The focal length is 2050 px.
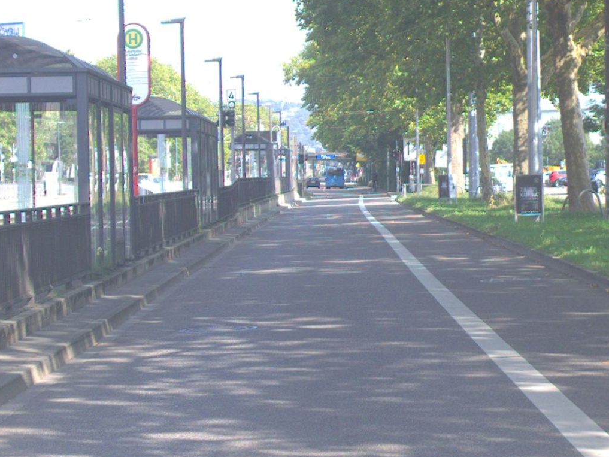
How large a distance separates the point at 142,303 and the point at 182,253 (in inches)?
453

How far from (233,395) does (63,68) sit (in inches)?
456

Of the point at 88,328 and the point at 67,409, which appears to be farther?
the point at 88,328

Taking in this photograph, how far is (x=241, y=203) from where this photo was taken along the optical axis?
2156 inches

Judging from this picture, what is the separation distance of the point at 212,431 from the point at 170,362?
4.81m

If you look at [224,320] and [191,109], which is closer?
[224,320]

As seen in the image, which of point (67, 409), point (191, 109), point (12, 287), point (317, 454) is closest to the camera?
point (317, 454)

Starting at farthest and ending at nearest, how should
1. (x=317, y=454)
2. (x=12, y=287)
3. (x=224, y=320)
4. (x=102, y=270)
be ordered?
(x=102, y=270) → (x=224, y=320) → (x=12, y=287) → (x=317, y=454)

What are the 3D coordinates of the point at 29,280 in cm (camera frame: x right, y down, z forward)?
(-253, 47, 1897)

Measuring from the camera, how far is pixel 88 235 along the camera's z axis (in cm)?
2303

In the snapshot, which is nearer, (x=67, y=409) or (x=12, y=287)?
(x=67, y=409)

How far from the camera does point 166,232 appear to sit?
107 feet

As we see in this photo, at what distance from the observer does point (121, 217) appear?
1041 inches

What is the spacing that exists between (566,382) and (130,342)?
19.8 ft

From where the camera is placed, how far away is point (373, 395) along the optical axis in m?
13.8

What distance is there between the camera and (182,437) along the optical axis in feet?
39.5

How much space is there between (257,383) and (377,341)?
3.29m

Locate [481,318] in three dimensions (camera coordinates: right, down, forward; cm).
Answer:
(171, 87, 1973)

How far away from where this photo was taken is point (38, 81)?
25012mm

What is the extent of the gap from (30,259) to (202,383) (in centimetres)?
445

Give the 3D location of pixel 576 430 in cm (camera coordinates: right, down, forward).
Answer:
(155, 115, 1168)

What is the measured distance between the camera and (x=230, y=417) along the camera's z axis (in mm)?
12726

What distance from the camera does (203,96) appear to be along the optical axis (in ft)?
146
